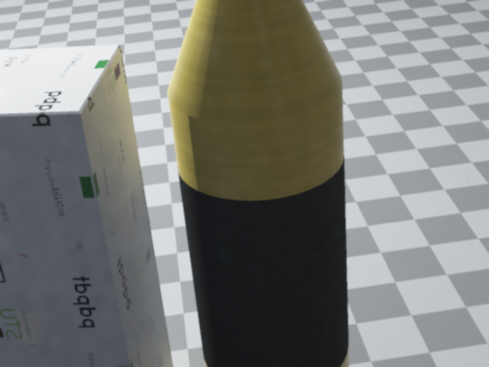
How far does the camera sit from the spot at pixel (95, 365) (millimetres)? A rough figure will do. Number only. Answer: 359
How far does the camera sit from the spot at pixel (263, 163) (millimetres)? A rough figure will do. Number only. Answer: 338
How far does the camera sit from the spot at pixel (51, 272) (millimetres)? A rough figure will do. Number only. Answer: 336
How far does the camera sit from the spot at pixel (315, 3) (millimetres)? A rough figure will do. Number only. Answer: 1040
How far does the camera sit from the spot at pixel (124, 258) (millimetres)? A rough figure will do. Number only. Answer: 354
